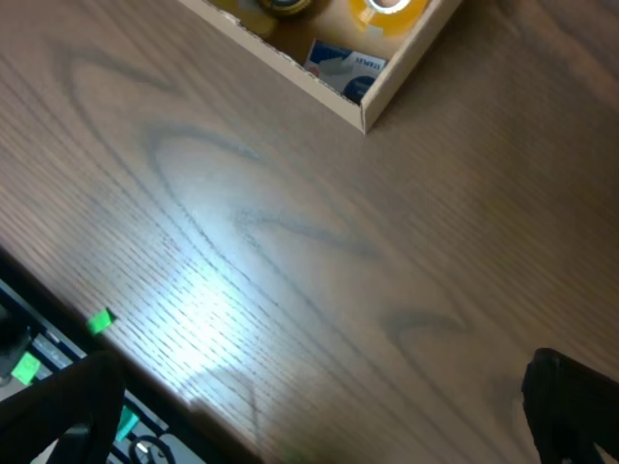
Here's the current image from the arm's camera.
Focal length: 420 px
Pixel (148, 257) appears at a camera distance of 33.7 centimetres.
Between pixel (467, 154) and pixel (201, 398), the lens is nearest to pixel (467, 154).
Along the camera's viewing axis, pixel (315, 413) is 33.2 centimetres out.
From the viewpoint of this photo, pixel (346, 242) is 31.4 centimetres away.
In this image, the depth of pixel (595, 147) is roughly 28.3 centimetres.
